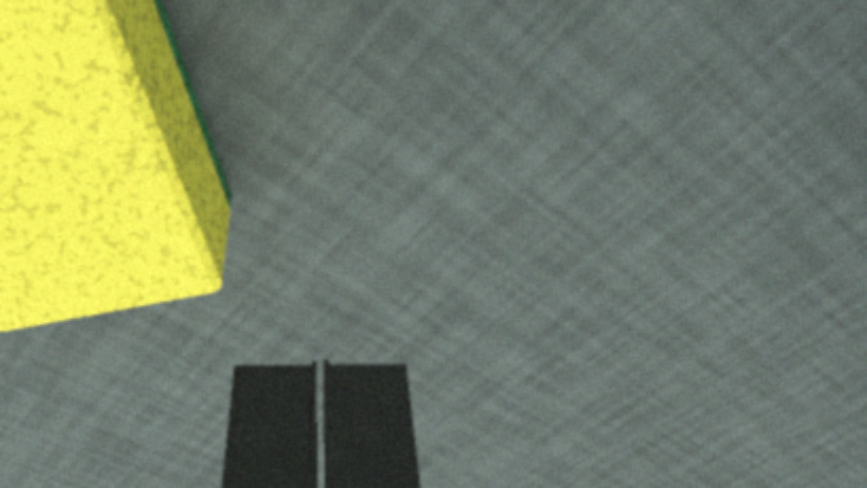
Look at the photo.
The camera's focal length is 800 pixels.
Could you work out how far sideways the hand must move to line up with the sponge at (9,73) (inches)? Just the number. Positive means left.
2.3
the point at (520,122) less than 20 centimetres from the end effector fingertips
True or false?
true
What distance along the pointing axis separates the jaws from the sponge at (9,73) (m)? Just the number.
0.051
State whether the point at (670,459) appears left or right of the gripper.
right
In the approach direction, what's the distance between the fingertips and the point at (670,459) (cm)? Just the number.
9.2
